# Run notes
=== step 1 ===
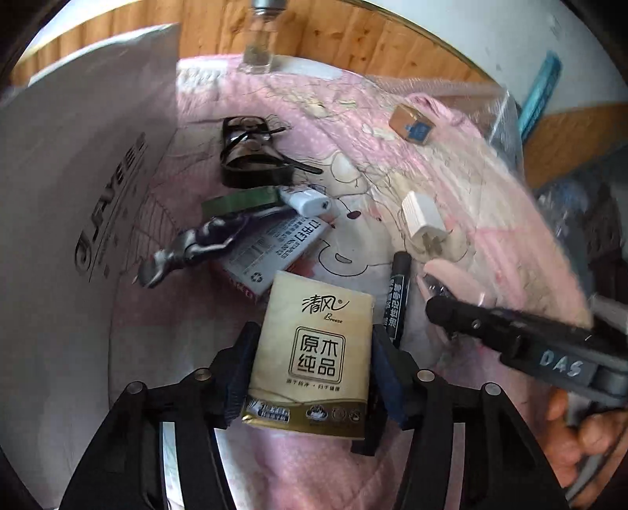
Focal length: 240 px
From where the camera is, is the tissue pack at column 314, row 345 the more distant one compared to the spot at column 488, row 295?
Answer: Nope
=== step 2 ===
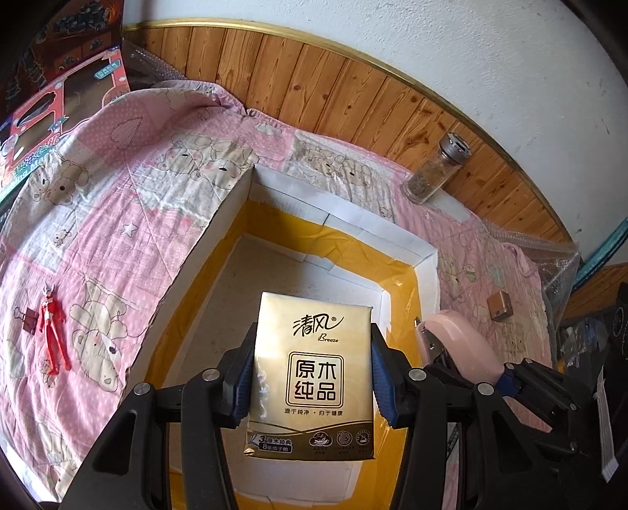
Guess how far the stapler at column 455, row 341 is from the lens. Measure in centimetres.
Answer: About 11.3 cm
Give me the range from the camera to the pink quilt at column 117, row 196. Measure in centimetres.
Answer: About 27.1 cm
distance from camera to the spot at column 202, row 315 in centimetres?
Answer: About 24.6 cm
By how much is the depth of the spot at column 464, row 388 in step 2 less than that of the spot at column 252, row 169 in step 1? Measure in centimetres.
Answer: 7.0 cm
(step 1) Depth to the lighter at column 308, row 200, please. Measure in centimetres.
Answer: About 12.6 cm
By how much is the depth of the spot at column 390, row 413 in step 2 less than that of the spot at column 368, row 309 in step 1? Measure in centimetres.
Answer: 4.4 cm
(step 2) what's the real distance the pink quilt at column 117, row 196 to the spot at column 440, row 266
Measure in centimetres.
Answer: About 58.8 cm
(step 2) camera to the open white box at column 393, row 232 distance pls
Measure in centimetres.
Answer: About 24.6 cm
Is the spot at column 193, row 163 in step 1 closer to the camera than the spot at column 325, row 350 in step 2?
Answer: Nope
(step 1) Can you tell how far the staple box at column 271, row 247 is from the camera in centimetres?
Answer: About 13.3 cm
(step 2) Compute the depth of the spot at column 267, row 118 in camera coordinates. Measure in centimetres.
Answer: About 49.0 cm
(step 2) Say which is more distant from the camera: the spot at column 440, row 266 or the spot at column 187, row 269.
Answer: The spot at column 440, row 266
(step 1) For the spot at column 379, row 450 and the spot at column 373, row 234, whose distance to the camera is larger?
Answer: The spot at column 373, row 234
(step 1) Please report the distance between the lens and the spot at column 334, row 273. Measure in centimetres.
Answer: About 15.3 cm
